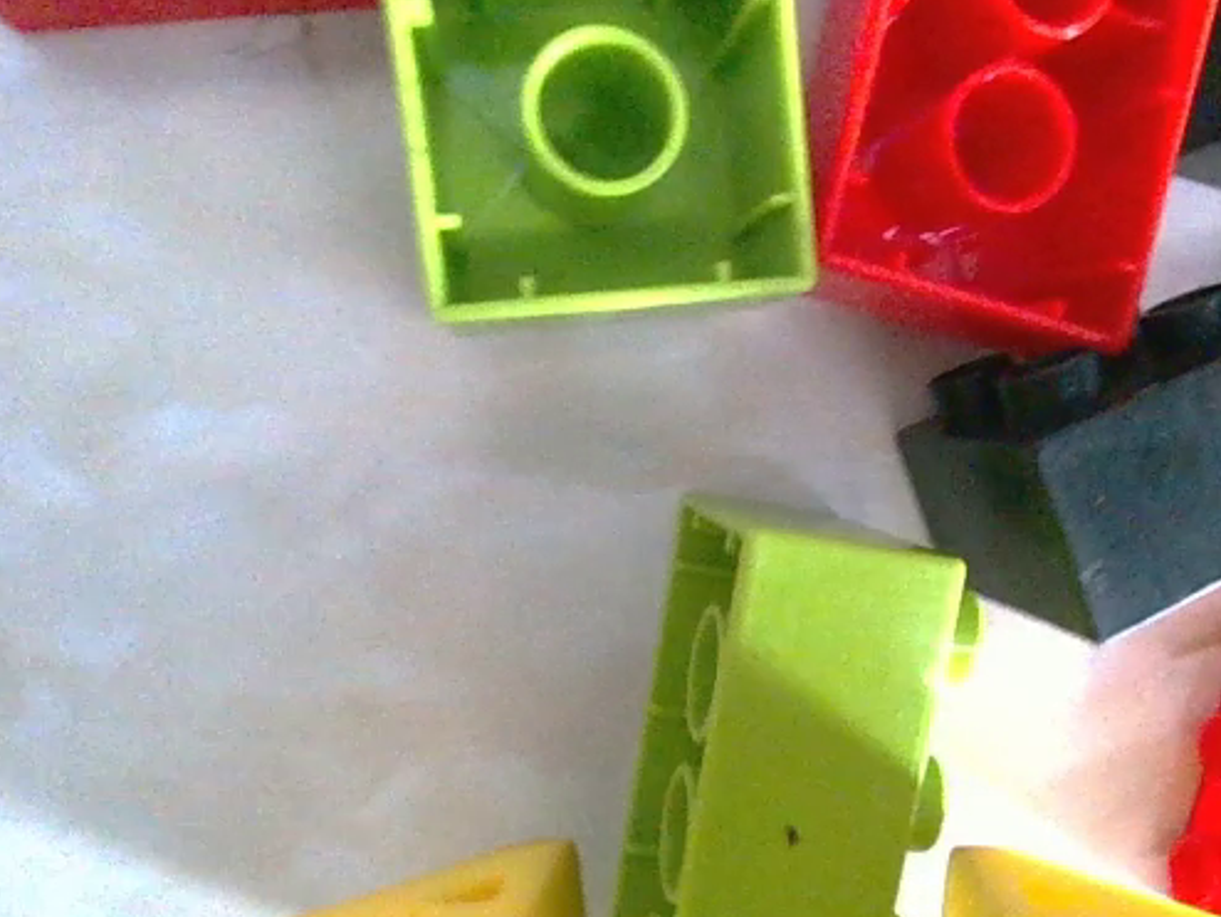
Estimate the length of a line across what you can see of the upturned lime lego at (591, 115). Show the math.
True size ~ 3.2 cm
Edge pixels: (405, 132), (803, 97)
Size in the image = sqrt((803 - 405)**2 + (132 - 97)**2) = 400 px
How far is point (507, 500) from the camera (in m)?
0.101
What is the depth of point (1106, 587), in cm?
8.4
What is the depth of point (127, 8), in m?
0.084
